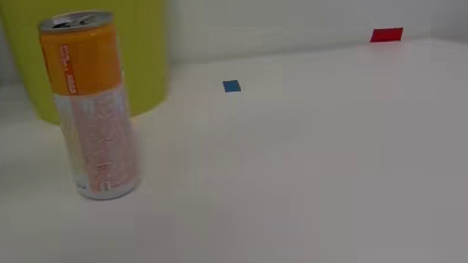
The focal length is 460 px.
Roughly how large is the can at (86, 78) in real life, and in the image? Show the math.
Physical span: about 13.7 cm
Edges: (72, 13), (114, 197)
Span in pixels = sqrt((114 - 72)^2 + (197 - 13)^2) = 189 px
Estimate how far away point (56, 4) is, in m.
0.414
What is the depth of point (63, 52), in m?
0.290
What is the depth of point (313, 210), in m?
0.323
